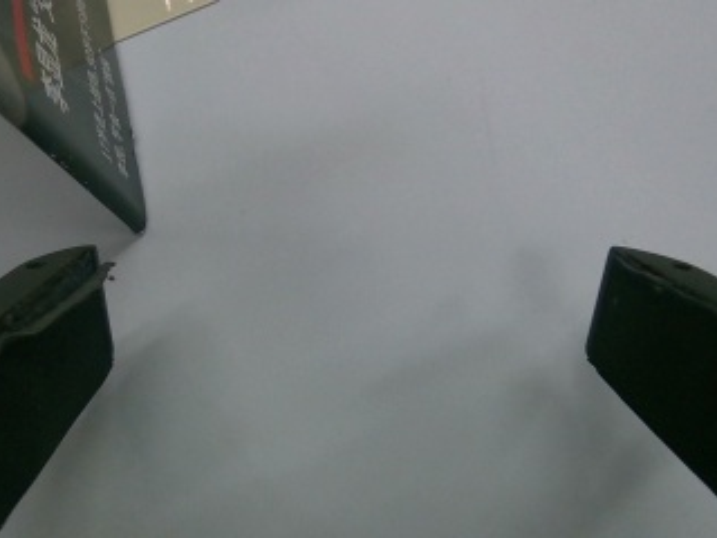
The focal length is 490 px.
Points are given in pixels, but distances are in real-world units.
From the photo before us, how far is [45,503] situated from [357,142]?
11.0cm

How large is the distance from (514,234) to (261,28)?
100 mm

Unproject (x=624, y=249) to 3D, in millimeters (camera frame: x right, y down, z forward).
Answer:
(45, -3, 86)

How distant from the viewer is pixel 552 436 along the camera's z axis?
104 millimetres

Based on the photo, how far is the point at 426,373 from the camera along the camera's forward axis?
0.11 meters

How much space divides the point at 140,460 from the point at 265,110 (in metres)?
0.10

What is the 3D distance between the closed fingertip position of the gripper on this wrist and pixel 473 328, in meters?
0.03

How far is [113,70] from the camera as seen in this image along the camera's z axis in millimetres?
129

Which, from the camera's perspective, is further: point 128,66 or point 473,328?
point 128,66

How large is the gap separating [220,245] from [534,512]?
8.8 centimetres

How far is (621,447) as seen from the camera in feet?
0.34

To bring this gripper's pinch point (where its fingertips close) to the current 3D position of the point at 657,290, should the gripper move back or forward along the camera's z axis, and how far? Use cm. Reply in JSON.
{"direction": "back", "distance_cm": 3.6}

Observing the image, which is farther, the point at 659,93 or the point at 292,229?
the point at 659,93

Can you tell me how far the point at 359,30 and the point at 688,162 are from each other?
102 millimetres

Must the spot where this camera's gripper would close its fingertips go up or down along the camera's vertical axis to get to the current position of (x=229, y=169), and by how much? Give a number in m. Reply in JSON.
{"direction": "up", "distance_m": 0.028}

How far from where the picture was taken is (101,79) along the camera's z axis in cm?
11.7

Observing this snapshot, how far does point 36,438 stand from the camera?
0.207 feet

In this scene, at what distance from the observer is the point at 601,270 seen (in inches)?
4.83

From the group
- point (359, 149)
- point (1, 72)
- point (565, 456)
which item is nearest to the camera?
point (1, 72)

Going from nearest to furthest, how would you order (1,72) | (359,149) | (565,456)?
(1,72)
(565,456)
(359,149)

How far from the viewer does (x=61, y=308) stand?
0.07m

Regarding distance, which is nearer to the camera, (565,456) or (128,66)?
(565,456)

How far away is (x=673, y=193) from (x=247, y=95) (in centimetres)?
11.8

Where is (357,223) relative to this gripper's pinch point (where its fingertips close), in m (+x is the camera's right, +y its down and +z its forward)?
(-0.001, -0.013, 0.010)

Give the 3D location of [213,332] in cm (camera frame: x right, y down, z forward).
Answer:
(-3.3, 1.4, 10.7)

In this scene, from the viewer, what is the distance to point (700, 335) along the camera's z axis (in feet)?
0.23

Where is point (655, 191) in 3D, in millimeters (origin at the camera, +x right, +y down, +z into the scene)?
(78, -20, 134)
